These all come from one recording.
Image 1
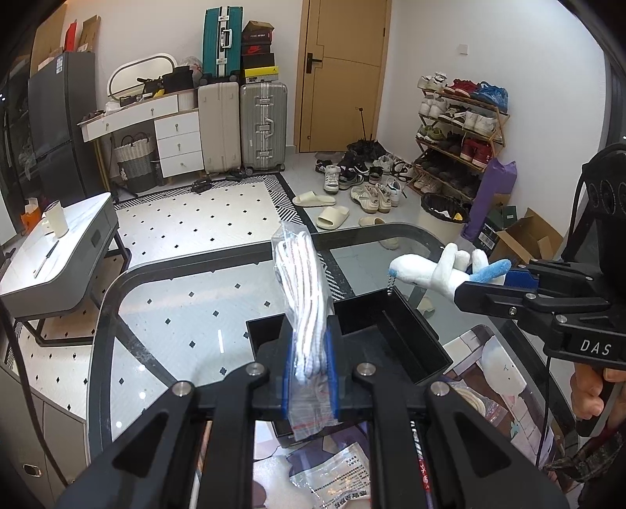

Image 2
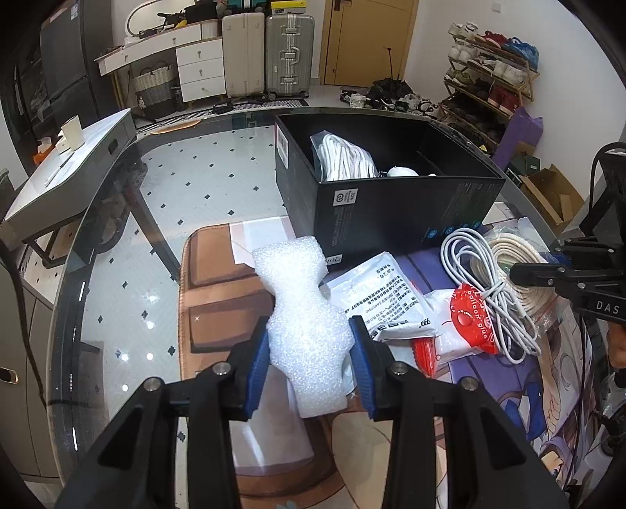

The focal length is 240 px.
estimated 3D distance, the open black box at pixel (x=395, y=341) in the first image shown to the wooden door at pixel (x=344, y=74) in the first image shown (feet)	8.0
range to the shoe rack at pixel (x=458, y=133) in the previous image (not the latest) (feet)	4.3
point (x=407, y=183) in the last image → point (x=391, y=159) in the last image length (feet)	0.5
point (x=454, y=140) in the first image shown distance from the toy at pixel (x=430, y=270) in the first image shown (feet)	5.6
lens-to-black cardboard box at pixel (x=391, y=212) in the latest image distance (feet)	0.5
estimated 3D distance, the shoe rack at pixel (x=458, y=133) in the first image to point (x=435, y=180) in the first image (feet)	1.4
